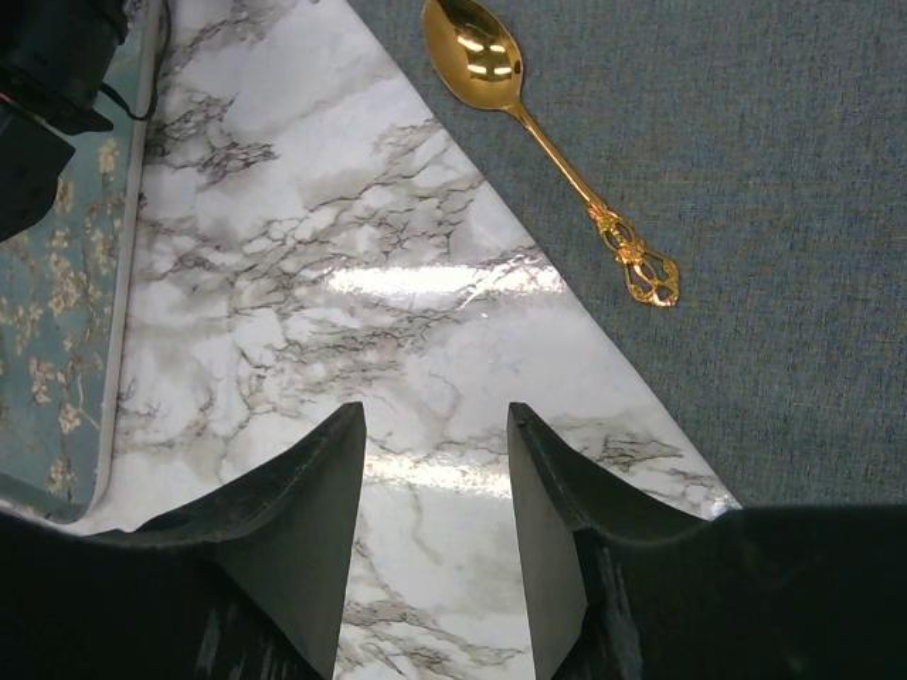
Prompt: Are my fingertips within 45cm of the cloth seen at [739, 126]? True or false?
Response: True

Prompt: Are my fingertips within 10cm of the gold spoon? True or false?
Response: False

